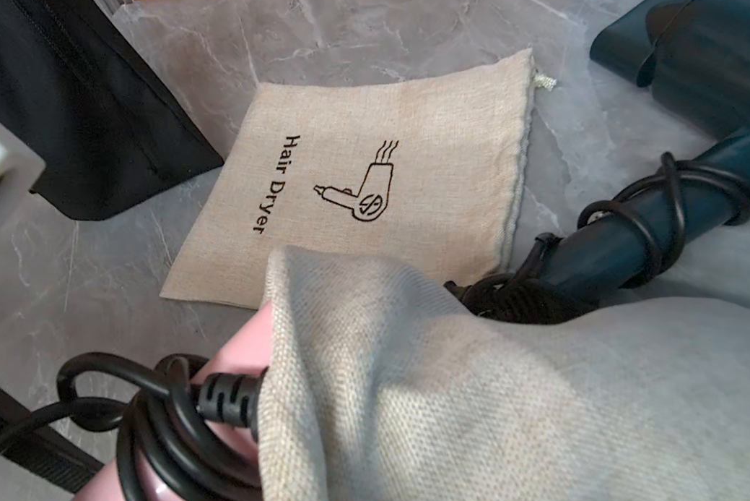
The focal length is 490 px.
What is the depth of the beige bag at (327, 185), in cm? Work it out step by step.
Real size ≈ 24.3 cm
Edges: (208, 200), (523, 163)
Apparent size = sqrt((523 - 208)^2 + (200 - 163)^2) = 317 px
Depth = focal length * real size / apparent size = 490 * 24.3 / 317 = 37.6 cm
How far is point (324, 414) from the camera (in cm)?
10.3
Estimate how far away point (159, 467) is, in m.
0.115
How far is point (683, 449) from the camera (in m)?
0.111
